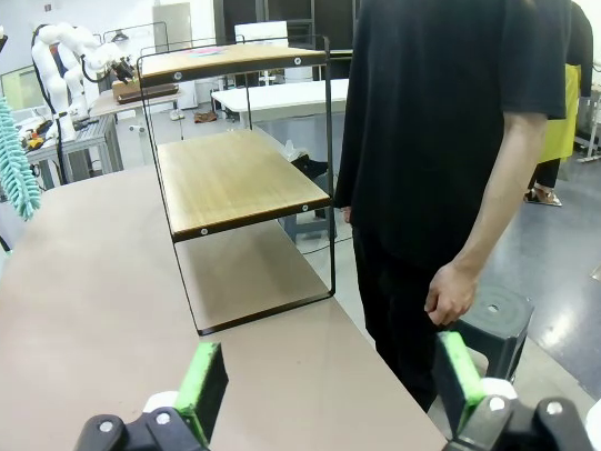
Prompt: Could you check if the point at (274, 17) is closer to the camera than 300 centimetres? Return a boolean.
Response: False

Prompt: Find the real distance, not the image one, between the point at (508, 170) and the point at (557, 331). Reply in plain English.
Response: Best guess: 143.3 centimetres.

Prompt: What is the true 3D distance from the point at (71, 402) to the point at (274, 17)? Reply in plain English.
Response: approx 804.2 centimetres

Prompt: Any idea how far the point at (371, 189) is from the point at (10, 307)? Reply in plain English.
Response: roughly 70.4 centimetres

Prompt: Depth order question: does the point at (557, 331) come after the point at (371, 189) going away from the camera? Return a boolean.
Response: True

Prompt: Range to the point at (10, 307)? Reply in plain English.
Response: I'd estimate 58.0 centimetres.

